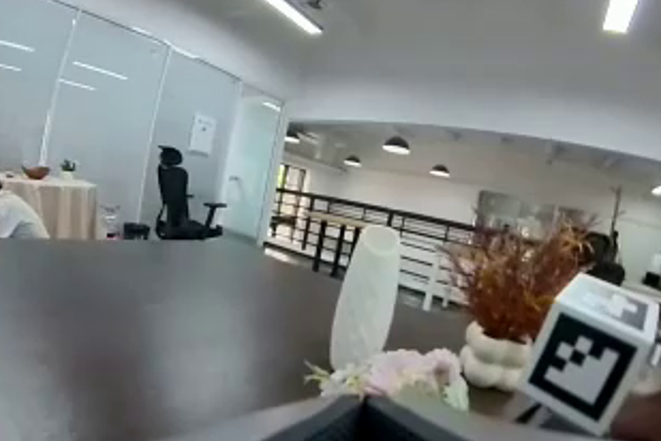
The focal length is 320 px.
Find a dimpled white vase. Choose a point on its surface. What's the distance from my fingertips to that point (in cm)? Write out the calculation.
Where the fingertips would meet: at (374, 381), depth: about 11.0 cm
Dimpled white vase: at (369, 298), depth: about 40.4 cm
Ahead = object depth - fingertip depth = 40.4 - 11.0 = 29.4 cm
Right of the fingertips: about 1.3 cm
Down from the fingertips: about 2.9 cm
Distance = sqrt(ahead^2 + right^2 + down^2) = sqrt(29.4^2 + 1.3^2 + 2.9^2) = 29.6 cm
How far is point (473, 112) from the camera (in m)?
3.476
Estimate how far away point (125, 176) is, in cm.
298.1
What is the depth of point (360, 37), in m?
4.273
